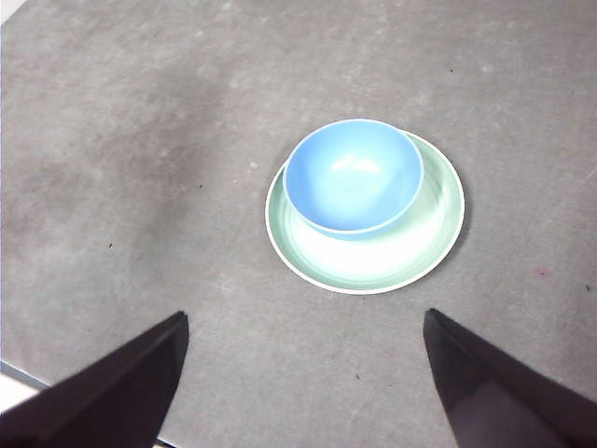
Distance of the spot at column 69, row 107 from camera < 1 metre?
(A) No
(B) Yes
B
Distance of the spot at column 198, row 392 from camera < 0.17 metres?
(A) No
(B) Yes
A
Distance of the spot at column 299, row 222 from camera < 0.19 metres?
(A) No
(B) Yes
A
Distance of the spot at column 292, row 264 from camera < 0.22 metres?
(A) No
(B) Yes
A
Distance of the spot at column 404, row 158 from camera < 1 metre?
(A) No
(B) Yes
B
